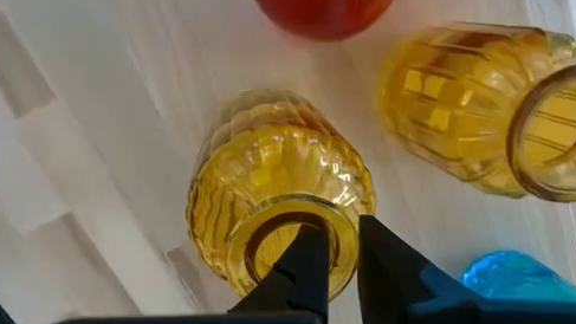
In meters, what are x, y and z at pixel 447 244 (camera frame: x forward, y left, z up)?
(0.223, -0.095, -0.049)

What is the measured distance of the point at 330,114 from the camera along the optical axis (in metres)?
0.207

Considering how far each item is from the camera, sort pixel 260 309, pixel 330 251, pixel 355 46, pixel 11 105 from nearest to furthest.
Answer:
pixel 260 309 < pixel 330 251 < pixel 355 46 < pixel 11 105

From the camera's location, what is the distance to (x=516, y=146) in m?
0.096

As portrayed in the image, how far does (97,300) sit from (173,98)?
18.7cm

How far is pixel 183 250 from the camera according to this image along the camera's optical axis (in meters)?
0.281

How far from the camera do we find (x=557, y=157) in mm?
96

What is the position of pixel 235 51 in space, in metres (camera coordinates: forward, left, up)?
(0.199, 0.026, 0.057)

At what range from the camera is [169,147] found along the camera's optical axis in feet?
0.855

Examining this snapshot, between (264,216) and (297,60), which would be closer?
(264,216)

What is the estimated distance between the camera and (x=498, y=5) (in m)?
0.187

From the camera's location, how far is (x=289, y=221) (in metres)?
0.101

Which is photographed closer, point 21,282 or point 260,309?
point 260,309

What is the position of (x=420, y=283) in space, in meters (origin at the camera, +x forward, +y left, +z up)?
(0.066, -0.023, -0.021)

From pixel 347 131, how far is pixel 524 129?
11.8 centimetres

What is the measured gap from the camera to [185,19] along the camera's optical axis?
19.6 centimetres

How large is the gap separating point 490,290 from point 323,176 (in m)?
0.146

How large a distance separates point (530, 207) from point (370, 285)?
0.621 ft

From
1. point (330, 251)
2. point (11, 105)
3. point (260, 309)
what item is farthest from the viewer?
point (11, 105)

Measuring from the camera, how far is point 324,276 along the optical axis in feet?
0.230

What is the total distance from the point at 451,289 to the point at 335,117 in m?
0.150

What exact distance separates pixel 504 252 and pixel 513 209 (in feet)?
0.088

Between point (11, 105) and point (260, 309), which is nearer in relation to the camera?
point (260, 309)
